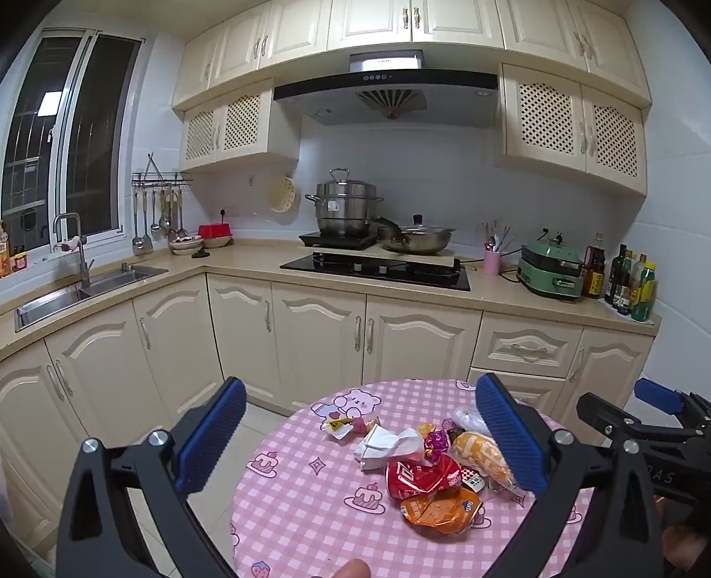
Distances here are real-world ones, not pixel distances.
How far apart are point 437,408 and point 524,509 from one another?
0.262 metres

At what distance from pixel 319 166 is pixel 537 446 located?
1622mm

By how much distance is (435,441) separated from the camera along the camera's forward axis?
1.174ft

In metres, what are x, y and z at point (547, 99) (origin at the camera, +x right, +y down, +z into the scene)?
(0.781, -0.792, 0.749)

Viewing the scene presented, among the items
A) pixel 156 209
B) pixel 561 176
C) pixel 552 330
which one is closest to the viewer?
pixel 552 330

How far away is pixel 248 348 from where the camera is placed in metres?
1.249

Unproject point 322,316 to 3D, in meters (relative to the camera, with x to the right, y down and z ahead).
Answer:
(-0.127, 0.105, 1.063)

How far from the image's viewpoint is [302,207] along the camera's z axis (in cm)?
157.7

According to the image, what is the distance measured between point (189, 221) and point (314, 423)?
5.775ft

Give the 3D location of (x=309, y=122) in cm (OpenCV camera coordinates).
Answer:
(-27.5, -97.9, 143.0)

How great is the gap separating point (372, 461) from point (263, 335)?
3.155 ft

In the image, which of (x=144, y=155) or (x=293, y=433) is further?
(x=144, y=155)

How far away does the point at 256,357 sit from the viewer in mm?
1244

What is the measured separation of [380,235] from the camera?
1.153 metres

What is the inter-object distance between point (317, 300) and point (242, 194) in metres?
1.112

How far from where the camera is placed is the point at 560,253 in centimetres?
84.0

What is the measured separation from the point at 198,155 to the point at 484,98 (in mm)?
1556

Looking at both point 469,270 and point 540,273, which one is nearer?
point 540,273

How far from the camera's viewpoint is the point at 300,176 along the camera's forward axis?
1.531m

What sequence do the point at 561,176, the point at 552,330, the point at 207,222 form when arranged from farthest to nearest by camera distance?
1. the point at 207,222
2. the point at 561,176
3. the point at 552,330

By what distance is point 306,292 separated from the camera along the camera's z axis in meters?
1.061

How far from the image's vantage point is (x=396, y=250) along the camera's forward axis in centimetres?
109.8

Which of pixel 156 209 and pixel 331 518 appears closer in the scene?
pixel 331 518
